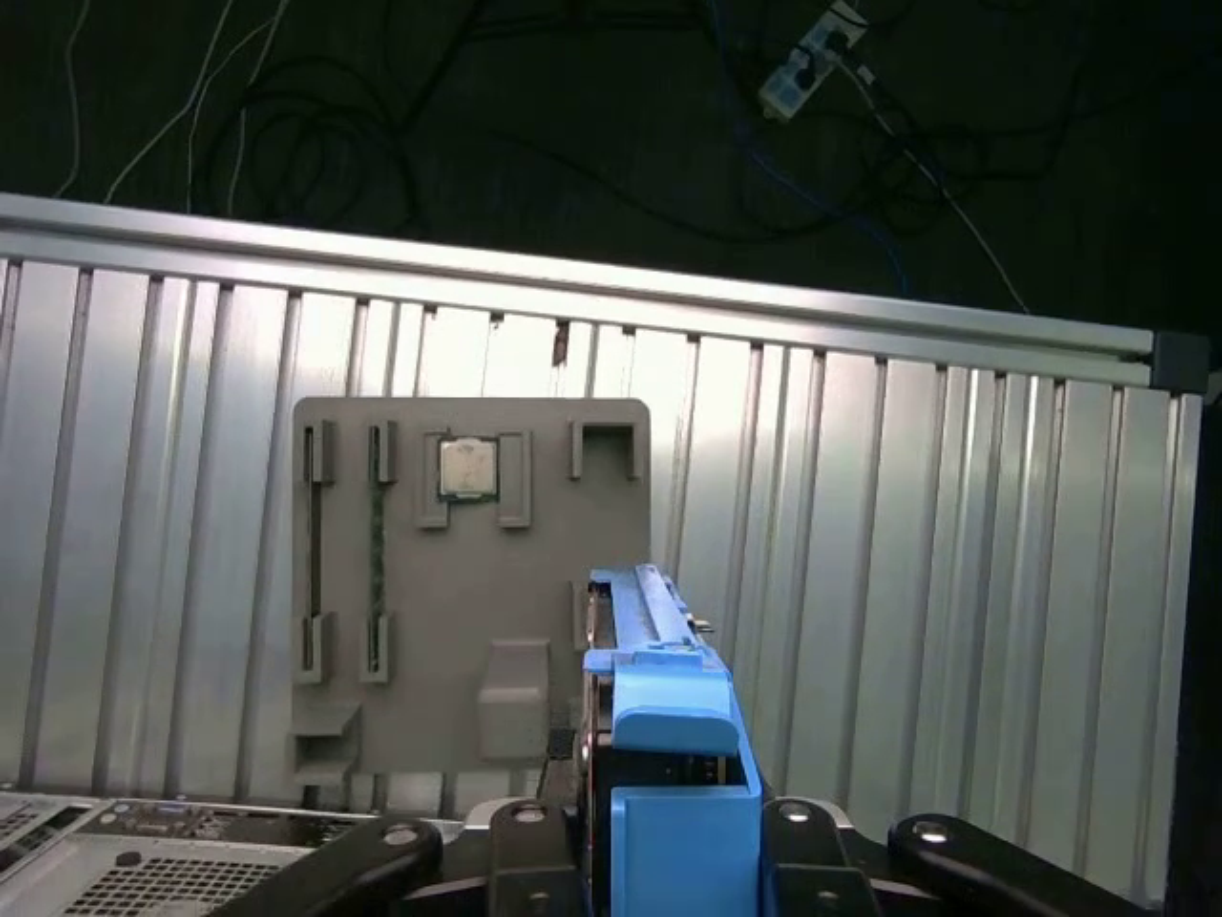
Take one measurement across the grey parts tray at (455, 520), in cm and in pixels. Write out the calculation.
Actual size ≈ 21.4 cm
Edges: (470, 400), (470, 768)
Size in pixels = 768 - 400 = 368 px
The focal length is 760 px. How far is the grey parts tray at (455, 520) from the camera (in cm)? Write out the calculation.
Distance = focal length × actual size / size in pixels = 760 × 21.4 / 368 = 44.2 cm
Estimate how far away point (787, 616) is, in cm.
46.1
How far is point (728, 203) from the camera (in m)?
1.30
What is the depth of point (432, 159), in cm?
127.2
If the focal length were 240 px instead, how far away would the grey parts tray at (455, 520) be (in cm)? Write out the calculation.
Distance = focal length × actual size / size in pixels = 240 × 21.4 / 368 = 14.0 cm
